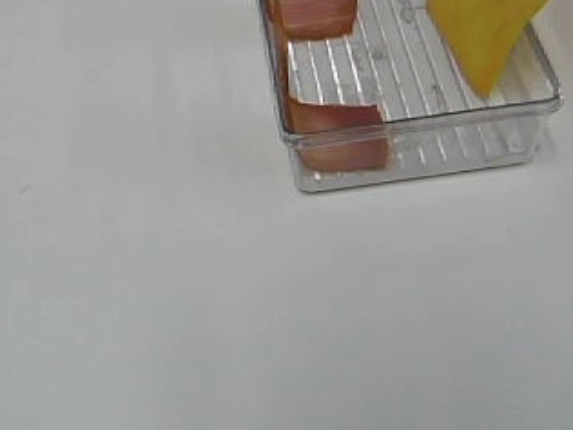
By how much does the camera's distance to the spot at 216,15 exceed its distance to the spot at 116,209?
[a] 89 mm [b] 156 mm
[a]

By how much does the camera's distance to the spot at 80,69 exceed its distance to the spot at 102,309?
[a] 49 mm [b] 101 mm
[b]

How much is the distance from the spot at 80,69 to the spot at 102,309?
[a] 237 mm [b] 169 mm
[b]

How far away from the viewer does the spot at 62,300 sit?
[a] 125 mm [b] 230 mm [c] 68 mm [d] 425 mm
[d]

